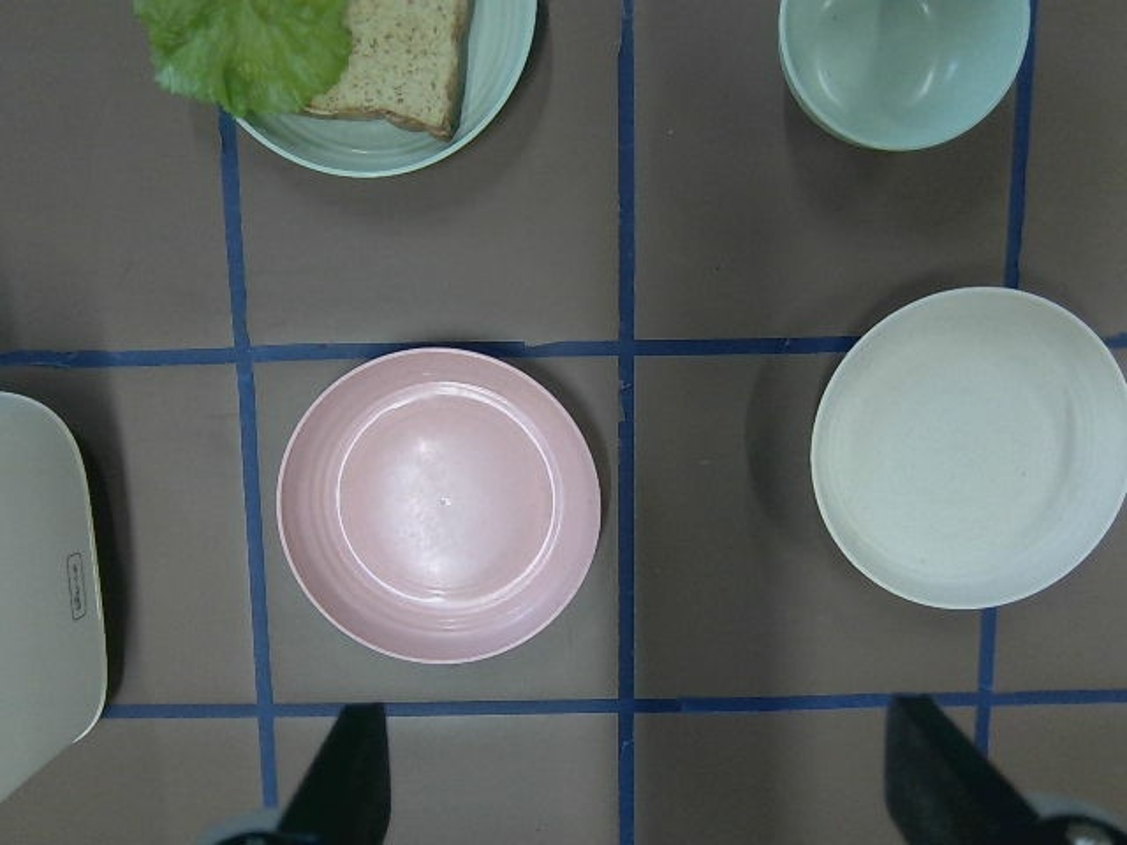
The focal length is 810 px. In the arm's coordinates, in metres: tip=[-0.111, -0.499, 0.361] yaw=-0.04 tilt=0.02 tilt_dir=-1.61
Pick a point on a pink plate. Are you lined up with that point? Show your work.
Pink plate: pixel (441, 483)
Where the gripper would land: (588, 442)
Offset right in the image ≈ -0.096 m
Offset up in the image ≈ -0.027 m
Image right, in the arm's axes = (cos(yaw), sin(yaw)) = (cos(-0.04), sin(-0.04)) = (0.999, -0.040)
Image up, in the arm's axes = (-sin(yaw), cos(yaw)) = (0.040, 0.999)
Move = offset right × image right + offset up × image up = -0.096 × (0.999, -0.040) + (-0.027) × (0.040, 0.999) = (-0.097, -0.023) m
Goal = tip + move = (-0.111, -0.499) + (-0.097, -0.023) = (-0.208, -0.522) m
Length of the move = √((-0.097)² + (-0.023)²) = 0.100 m
Lined up (within 0.02 m)? 0.100 ≥ 0.02, so no
